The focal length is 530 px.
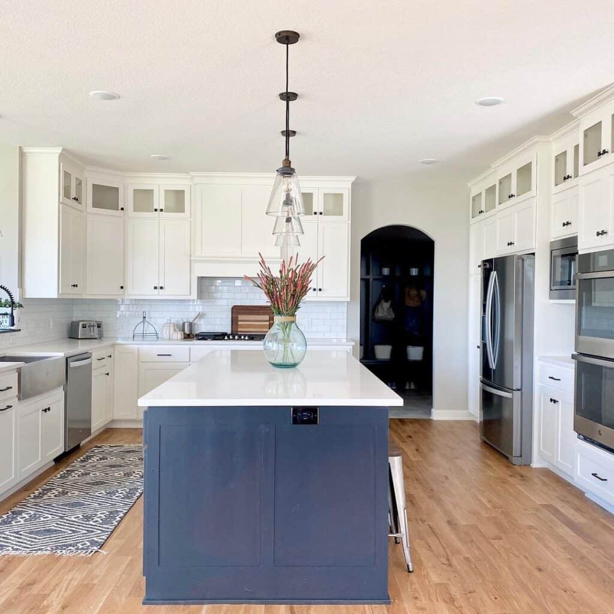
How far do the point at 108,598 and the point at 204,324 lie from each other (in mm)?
3822

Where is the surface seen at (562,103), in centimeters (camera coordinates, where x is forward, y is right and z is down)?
(351, 167, -134)

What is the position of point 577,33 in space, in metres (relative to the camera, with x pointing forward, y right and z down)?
(2.58, 1.30, -1.32)

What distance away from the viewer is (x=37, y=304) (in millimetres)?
5031

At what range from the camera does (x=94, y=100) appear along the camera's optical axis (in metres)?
3.51

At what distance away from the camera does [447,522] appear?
3.20 m

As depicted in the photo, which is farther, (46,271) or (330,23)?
(46,271)

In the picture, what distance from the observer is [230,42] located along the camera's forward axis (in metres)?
2.68

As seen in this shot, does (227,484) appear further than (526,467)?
No

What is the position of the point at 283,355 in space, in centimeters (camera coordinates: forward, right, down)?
(306, -13, 28)

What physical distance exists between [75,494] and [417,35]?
3490mm

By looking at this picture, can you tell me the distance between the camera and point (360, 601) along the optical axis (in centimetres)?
231

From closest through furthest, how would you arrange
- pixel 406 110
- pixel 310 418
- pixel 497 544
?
pixel 310 418, pixel 497 544, pixel 406 110

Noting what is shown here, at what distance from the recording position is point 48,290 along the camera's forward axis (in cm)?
475

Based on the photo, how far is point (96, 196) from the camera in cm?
546

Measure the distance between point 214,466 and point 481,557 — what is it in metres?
1.49

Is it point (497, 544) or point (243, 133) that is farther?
point (243, 133)

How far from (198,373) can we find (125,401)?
9.21 feet

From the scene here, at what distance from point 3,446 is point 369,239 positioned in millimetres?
6526

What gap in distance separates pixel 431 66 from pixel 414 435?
3.50 m

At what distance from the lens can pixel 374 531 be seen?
233 cm

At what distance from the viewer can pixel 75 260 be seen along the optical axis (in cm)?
516

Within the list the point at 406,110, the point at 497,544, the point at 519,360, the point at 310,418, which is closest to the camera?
the point at 310,418
